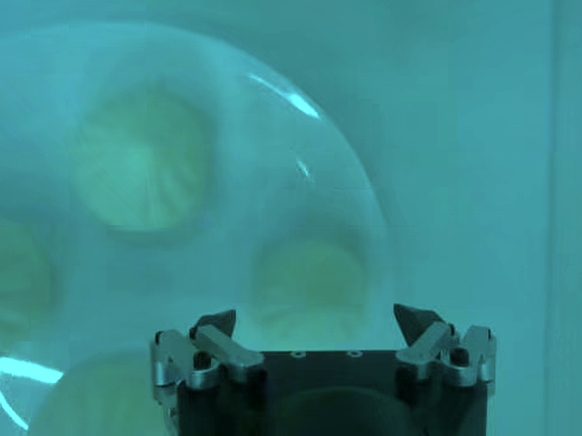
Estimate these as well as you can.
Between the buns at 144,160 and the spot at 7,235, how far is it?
87 millimetres.
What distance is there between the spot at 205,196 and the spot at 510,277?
283 millimetres.
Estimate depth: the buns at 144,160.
251 millimetres.
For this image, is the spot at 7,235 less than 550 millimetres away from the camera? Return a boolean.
True
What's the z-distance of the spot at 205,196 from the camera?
264 millimetres.
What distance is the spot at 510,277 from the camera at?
354 millimetres.
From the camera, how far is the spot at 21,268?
230 millimetres.
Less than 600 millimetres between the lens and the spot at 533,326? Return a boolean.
True
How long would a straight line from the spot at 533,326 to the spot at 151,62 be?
391 millimetres.
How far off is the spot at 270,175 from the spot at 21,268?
161 millimetres.
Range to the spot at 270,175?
277 millimetres.
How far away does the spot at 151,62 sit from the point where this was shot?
245 millimetres.
